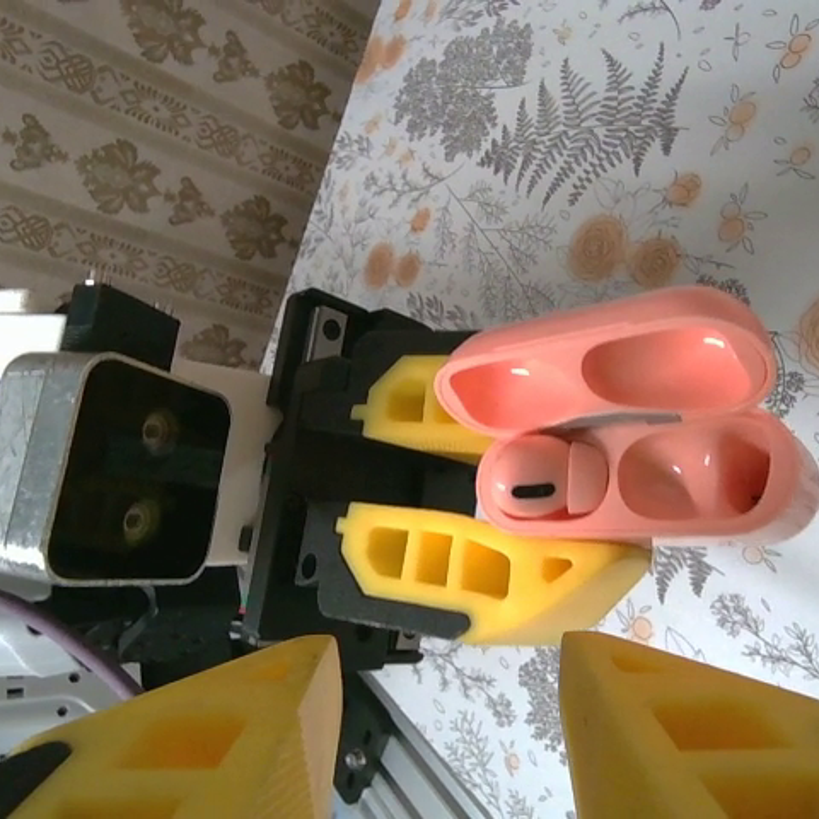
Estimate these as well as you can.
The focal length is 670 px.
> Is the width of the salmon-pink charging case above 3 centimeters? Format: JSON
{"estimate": true}
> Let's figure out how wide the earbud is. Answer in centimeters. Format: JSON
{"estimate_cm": 1.5}
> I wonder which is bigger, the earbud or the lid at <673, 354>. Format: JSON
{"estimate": "lid"}
